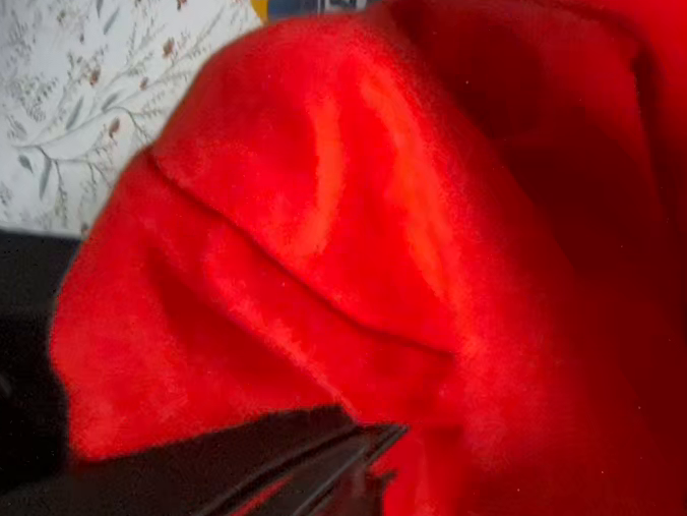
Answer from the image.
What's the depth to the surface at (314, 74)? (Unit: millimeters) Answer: 100mm.
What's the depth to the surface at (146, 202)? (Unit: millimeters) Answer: 116mm.
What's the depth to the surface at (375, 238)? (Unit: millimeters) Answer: 97mm.
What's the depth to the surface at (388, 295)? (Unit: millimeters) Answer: 98mm.
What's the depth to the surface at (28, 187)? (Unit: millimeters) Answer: 672mm.
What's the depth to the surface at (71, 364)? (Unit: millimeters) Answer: 123mm.
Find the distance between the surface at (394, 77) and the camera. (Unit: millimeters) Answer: 91mm.
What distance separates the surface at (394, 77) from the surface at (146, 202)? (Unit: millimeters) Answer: 45mm.
